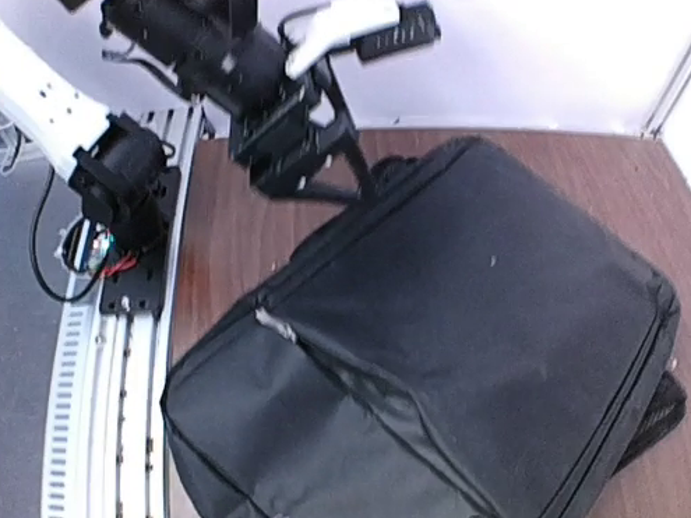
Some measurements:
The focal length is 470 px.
What's the camera depth reading for the spot at pixel <490, 13>?
51.9 cm
What's the range from the camera to the bag at <473, 317>?
32.7 cm
What's the z-distance of the spot at pixel <553, 191> from the camera?
42.3 cm
does the spot at pixel <30, 303> sit further than 31 cm away from the lens
True or false?
True
